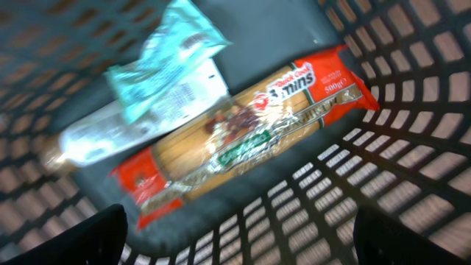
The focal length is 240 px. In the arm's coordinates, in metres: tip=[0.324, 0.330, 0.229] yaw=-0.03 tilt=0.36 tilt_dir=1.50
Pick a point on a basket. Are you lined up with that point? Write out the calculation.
Basket: at (412, 169)
Spot straight below the gripper: (233, 149)
Offset right in the picture ≈ 0.131 m
Offset up in the picture ≈ 0.001 m
Picture right, in the arm's axes = (cos(yaw), sin(yaw)) = (cos(-0.03), sin(-0.03)) = (1.000, -0.030)
Picture up, in the arm's axes = (-sin(yaw), cos(yaw)) = (0.030, 1.000)
Move = offset right × picture right + offset up × picture up = 0.131 × (1.000, -0.030) + 0.001 × (0.030, 1.000) = (0.131, -0.003) m
New position = tip + move = (0.324, 0.330) + (0.131, -0.003) = (0.455, 0.327) m
Distance to move = √(0.131² + (-0.003)²) = 0.131 m
Lined up (within 0.02 m)? 0.131 ≥ 0.02, so no
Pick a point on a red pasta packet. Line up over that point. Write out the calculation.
Red pasta packet: at (243, 140)
Spot straight below the gripper: (233, 149)
Offset right in the picture ≈ 0.011 m
Offset up in the picture ≈ 0.010 m
Picture right, in the arm's axes = (cos(yaw), sin(yaw)) = (cos(-0.03), sin(-0.03)) = (1.000, -0.030)
Picture up, in the arm's axes = (-sin(yaw), cos(yaw)) = (0.030, 1.000)
Move = offset right × picture right + offset up × picture up = 0.011 × (1.000, -0.030) + 0.010 × (0.030, 1.000) = (0.011, 0.010) m
New position = tip + move = (0.324, 0.330) + (0.011, 0.010) = (0.335, 0.340) m
Distance to move = √(0.011² + 0.010²) = 0.015 m
Already lined up (within 0.02 m)? 0.015 < 0.02, so yes
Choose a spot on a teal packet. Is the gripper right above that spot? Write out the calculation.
Teal packet: at (169, 62)
Spot straight below the gripper: (233, 149)
Offset right in the picture ≈ -0.065 m
Offset up in the picture ≈ 0.091 m
Picture right, in the arm's axes = (cos(yaw), sin(yaw)) = (cos(-0.03), sin(-0.03)) = (1.000, -0.030)
Picture up, in the arm's axes = (-sin(yaw), cos(yaw)) = (0.030, 1.000)
Move = offset right × picture right + offset up × picture up = -0.065 × (1.000, -0.030) + 0.091 × (0.030, 1.000) = (-0.062, 0.093) m
New position = tip + move = (0.324, 0.330) + (-0.062, 0.093) = (0.262, 0.423) m
Distance to move = √((-0.062)² + 0.093²) = 0.112 m
Lined up (within 0.02 m)? 0.112 ≥ 0.02, so no
